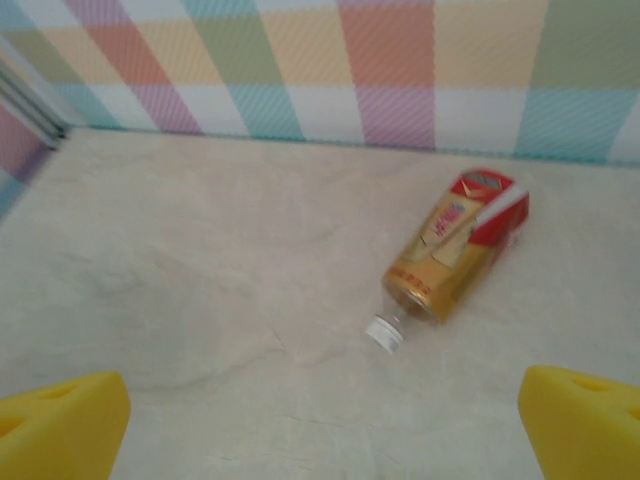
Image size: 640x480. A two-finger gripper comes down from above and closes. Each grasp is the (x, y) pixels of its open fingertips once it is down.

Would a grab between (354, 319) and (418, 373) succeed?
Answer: Yes

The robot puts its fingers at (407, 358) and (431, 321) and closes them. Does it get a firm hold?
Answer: No

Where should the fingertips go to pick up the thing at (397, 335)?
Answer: [[364, 312], [418, 370]]

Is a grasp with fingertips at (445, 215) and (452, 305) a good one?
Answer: No

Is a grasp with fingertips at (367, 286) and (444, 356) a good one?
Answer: No

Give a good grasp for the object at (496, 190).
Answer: [[415, 224], [504, 272]]

